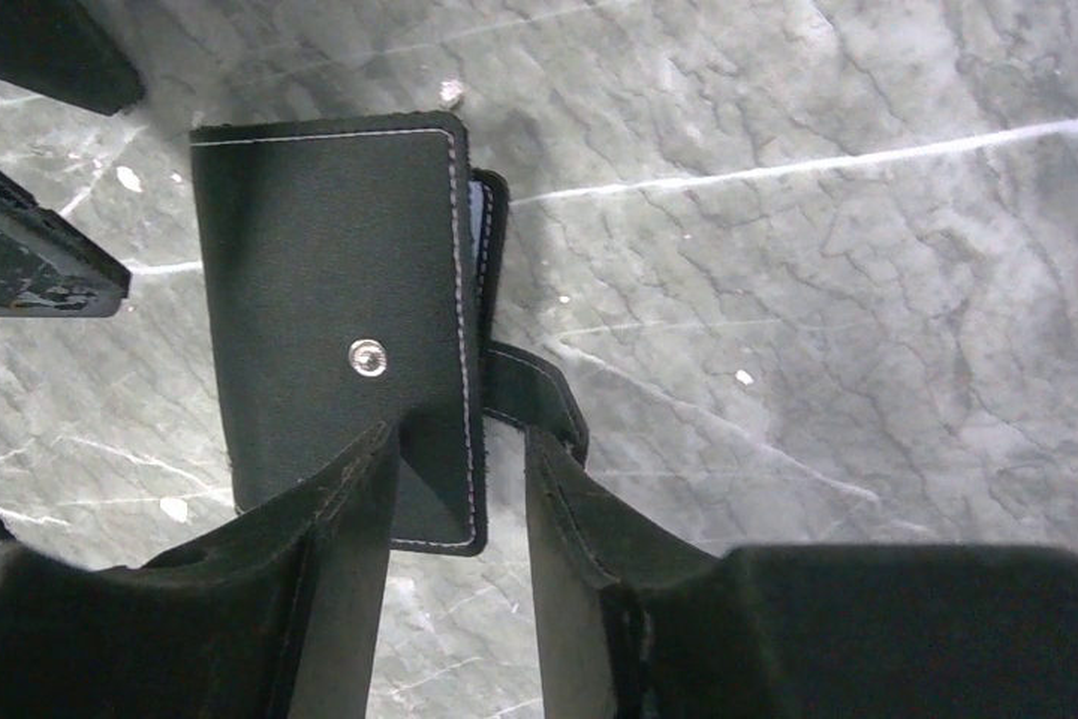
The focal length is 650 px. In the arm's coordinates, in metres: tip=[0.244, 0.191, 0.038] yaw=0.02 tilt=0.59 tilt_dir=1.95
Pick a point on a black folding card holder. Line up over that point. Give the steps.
Black folding card holder: pixel (354, 216)
Spot straight below the gripper: (460, 434)
Offset right in the image ≈ -0.023 m
Offset up in the image ≈ 0.049 m
Image right, in the arm's axes = (cos(yaw), sin(yaw)) = (cos(0.02), sin(0.02)) = (1.000, 0.020)
Image up, in the arm's axes = (-sin(yaw), cos(yaw)) = (-0.020, 1.000)
Move = offset right × image right + offset up × image up = -0.023 × (1.000, 0.020) + 0.049 × (-0.020, 1.000) = (-0.024, 0.049) m
New position = tip + move = (0.244, 0.191) + (-0.024, 0.049) = (0.220, 0.240) m
Distance to move = √((-0.024)² + 0.049²) = 0.055 m
Lined up to begin with (within 0.02 m)? 0.055 ≥ 0.02, so no
